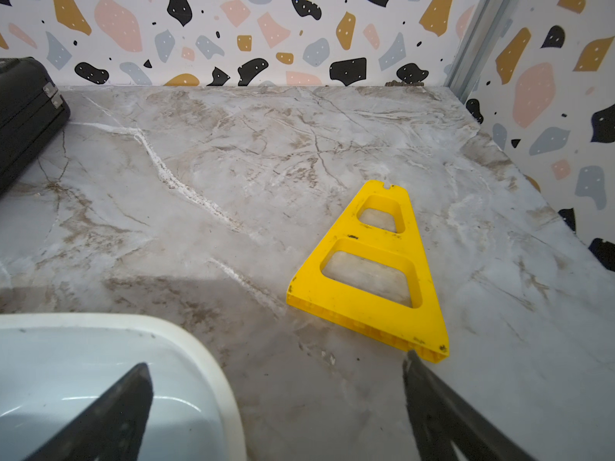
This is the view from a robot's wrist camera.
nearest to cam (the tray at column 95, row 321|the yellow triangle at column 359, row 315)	The tray
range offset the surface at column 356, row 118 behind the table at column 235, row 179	9 centimetres
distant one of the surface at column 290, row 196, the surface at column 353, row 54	The surface at column 353, row 54
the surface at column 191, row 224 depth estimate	21 centimetres
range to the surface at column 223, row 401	8 centimetres
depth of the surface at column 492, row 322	18 centimetres
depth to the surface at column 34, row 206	20 centimetres
